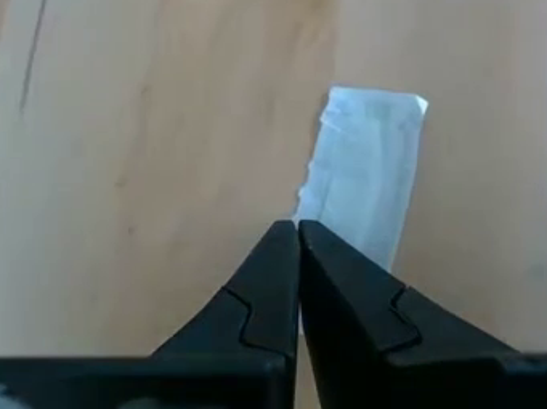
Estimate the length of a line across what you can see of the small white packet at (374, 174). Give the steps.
Physical span ≈ 2.0 cm
Opposite edges: (312, 156), (411, 185)
Span in pixels = √((411 - 312)² + (185 - 156)²) = 103 px
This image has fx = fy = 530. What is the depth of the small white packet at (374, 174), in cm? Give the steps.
Distance = focal length · physical span / span in pixels = 530 · 2.0 / 103 = 10.3 cm
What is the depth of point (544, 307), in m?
0.092
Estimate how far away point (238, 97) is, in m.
0.110
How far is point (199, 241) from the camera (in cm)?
10.7
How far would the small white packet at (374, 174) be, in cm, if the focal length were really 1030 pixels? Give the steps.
Distance = focal length · physical span / span in pixels = 1030 · 2.0 / 103 = 20.0 cm
